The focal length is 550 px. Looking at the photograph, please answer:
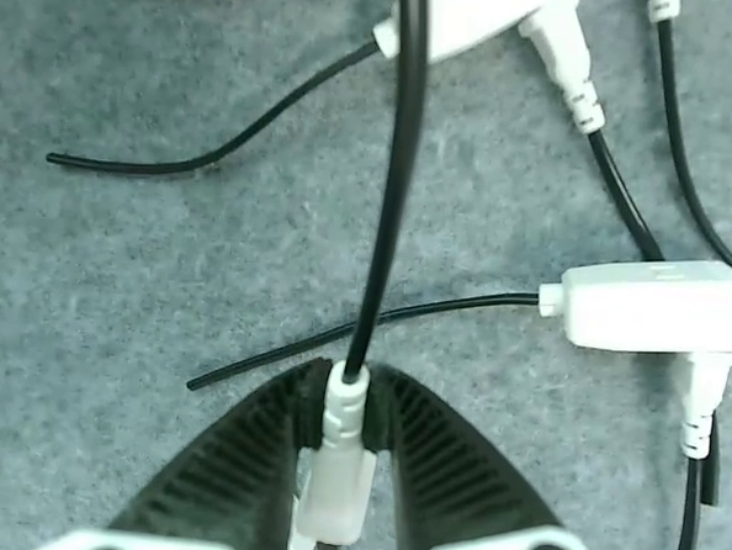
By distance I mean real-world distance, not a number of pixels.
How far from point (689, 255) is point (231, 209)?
0.152 m

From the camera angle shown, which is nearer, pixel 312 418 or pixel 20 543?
pixel 312 418

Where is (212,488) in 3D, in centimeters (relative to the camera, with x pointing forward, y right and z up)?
(8.3, -2.3, -3.2)

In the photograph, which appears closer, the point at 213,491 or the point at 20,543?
the point at 213,491

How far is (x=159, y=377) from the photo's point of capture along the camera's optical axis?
21.2cm

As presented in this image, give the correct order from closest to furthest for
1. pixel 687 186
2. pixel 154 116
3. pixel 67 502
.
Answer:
pixel 687 186 → pixel 154 116 → pixel 67 502

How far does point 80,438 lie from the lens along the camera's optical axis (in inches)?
8.77

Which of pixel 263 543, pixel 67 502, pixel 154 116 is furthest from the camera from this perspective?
pixel 67 502

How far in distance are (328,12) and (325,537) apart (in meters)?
0.150

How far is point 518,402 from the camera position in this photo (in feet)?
0.628

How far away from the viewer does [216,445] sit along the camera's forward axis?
90mm

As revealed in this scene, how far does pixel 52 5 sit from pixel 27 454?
17.0 cm

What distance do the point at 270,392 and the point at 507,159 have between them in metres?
0.112

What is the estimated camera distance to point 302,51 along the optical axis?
0.593 ft

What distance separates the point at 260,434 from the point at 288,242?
106 mm

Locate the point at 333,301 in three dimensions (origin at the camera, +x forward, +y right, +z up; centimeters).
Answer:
(19.5, -1.1, -0.9)

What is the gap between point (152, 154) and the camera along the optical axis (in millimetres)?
196

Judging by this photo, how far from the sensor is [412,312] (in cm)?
18.8

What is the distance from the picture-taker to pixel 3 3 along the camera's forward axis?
194 mm

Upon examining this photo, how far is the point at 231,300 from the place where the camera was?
20.1 cm

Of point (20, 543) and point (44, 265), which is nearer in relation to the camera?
point (44, 265)

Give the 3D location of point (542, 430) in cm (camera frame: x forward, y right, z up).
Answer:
(19.2, 6.1, -5.4)

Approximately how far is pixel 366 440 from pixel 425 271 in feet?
0.280
